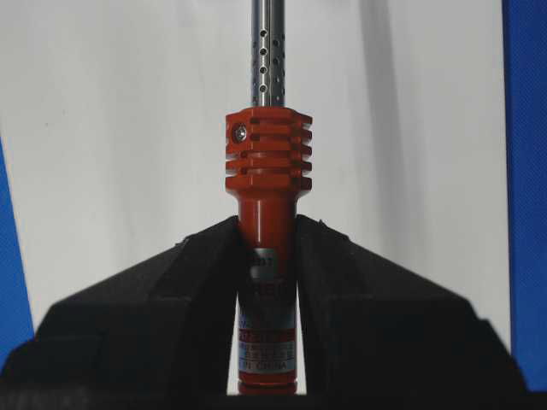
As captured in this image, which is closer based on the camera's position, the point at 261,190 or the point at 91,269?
the point at 261,190

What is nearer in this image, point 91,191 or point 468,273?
point 91,191

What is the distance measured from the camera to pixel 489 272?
27.8cm

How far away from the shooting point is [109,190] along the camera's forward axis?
9.68 inches

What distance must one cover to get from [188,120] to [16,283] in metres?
0.105

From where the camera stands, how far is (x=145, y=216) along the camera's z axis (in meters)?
0.250

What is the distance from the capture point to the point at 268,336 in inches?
5.79

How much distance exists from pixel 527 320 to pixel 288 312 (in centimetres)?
19.3

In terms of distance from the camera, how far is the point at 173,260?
106 millimetres

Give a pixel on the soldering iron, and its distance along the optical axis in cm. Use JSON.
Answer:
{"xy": [267, 184], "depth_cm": 14.6}

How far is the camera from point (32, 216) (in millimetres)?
242

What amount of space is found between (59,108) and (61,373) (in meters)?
0.196

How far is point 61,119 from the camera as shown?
0.239 metres

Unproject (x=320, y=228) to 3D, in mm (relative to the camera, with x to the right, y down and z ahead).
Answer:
(13, 4, 136)

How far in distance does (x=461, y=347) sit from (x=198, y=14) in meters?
0.209

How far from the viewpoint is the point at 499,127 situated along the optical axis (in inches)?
10.63

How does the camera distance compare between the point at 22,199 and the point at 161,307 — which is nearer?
the point at 161,307

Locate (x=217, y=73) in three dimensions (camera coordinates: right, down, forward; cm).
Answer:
(-2.3, -6.2, 24.7)
